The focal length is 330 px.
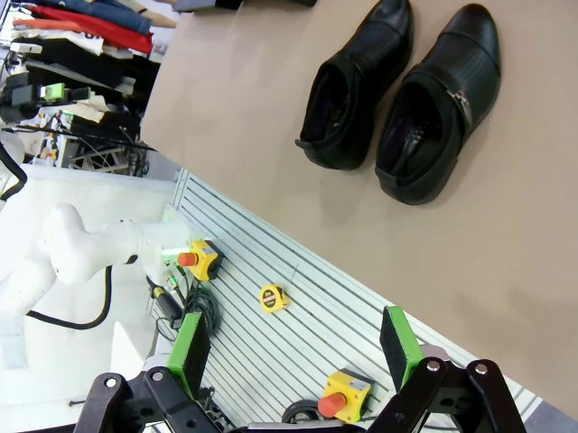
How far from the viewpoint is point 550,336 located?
264 mm

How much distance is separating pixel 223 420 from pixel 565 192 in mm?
958

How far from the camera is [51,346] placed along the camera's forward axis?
1681mm

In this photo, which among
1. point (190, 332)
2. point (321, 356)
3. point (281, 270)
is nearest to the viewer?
point (190, 332)

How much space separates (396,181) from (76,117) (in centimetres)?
266.8

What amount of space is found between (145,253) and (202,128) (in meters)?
0.369

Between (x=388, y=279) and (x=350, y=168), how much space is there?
0.151m

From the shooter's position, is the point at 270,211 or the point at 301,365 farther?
the point at 301,365

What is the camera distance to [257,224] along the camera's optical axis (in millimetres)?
750

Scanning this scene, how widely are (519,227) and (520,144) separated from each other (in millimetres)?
94

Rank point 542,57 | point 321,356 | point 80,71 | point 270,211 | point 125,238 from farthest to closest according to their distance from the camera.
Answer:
point 80,71
point 125,238
point 321,356
point 270,211
point 542,57

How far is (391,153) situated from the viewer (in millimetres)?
339

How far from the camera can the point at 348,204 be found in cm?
44.4

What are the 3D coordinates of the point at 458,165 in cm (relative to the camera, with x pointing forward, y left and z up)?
(34.7, -20.0, 6.6)

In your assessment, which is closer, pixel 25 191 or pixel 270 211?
pixel 270 211

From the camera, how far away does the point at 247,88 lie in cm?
58.6

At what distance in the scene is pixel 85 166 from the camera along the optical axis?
296.4 cm

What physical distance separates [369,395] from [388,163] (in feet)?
1.451

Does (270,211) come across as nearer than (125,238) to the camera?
Yes

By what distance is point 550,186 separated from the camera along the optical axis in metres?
0.275

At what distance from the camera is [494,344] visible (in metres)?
0.307

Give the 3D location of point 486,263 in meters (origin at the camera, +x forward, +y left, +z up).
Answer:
(0.323, -0.224, -0.048)

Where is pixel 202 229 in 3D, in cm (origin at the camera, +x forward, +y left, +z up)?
(88.5, 23.7, -2.2)
